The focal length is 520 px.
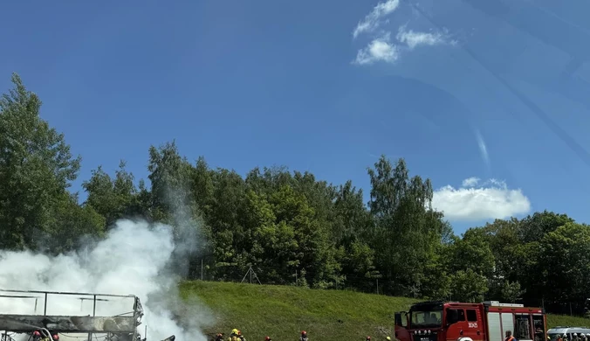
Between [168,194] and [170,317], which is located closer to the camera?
[170,317]

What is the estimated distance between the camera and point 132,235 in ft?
89.0

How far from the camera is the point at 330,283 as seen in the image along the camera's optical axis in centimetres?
5097

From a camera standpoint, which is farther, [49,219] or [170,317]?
[49,219]

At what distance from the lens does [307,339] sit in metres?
27.6

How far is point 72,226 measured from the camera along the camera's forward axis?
1442 inches

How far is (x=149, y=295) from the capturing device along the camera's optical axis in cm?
2558

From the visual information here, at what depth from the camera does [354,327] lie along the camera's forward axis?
114ft

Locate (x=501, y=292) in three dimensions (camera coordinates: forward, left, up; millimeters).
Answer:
(58812, -23154, -13657)

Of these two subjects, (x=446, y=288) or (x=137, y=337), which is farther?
(x=446, y=288)

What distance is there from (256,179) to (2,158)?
39416 mm

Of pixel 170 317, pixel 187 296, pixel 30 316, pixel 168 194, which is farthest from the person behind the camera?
pixel 168 194

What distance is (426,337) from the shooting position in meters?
21.0

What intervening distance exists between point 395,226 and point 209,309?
3100 centimetres

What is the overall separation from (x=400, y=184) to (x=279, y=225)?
14573 millimetres

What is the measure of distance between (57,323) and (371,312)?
2909 cm

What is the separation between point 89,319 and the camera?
1380cm

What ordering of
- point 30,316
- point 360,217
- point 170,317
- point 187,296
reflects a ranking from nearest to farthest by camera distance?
point 30,316 → point 170,317 → point 187,296 → point 360,217

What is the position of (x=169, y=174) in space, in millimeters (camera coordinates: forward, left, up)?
(52250, 12481, -391)

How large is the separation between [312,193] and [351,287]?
777 inches

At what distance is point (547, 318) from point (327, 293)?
23.7 metres

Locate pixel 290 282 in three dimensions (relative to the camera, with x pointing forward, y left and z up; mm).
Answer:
(49438, 453, -10575)

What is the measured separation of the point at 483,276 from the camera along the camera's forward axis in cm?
5678
